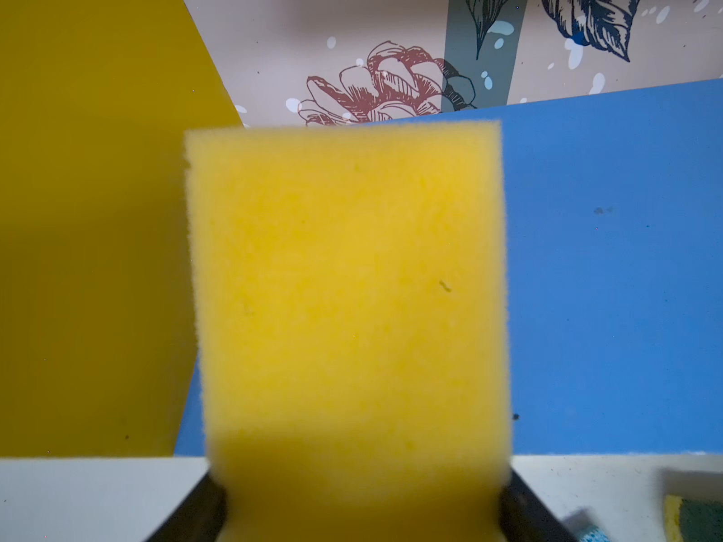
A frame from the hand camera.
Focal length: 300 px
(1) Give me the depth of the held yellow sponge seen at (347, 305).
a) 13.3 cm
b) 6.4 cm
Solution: b
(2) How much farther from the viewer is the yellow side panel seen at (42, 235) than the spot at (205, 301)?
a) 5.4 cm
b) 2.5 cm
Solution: b
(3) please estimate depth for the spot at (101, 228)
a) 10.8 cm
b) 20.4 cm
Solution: a
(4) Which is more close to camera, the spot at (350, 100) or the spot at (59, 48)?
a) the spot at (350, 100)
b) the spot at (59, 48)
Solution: b
